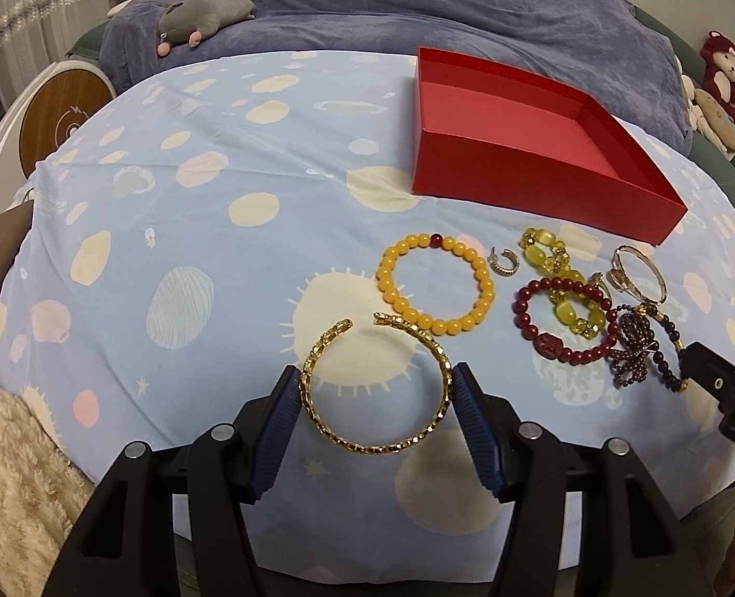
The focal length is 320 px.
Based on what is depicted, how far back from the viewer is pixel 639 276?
176mm

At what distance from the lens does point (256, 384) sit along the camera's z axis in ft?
0.434

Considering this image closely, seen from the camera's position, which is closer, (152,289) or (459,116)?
(152,289)

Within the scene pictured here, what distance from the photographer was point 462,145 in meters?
0.165

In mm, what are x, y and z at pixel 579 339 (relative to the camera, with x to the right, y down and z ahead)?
(120, 24, 150)

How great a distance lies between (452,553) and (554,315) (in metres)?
0.134

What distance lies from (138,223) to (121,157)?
143 mm

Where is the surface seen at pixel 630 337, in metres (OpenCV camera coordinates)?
(0.158, 0.025, 0.143)

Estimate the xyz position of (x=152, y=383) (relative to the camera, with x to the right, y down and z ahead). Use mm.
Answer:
(-105, 43, 127)

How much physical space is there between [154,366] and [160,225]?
10.3 cm

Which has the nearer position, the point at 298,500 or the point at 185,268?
the point at 298,500

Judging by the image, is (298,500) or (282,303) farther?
(282,303)

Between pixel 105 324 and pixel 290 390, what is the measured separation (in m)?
0.134

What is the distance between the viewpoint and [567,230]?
0.629ft

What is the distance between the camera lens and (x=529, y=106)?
0.319 m

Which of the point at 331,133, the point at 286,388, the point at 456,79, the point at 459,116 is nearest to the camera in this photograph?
the point at 286,388

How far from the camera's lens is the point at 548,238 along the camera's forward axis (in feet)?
0.598

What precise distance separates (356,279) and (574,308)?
0.129m

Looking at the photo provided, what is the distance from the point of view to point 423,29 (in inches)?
27.32

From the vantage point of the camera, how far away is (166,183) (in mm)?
206

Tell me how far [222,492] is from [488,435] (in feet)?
0.218

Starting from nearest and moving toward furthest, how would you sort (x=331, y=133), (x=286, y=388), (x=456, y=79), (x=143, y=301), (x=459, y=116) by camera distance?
(x=286, y=388) → (x=143, y=301) → (x=331, y=133) → (x=459, y=116) → (x=456, y=79)

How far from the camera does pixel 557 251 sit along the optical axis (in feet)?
0.585
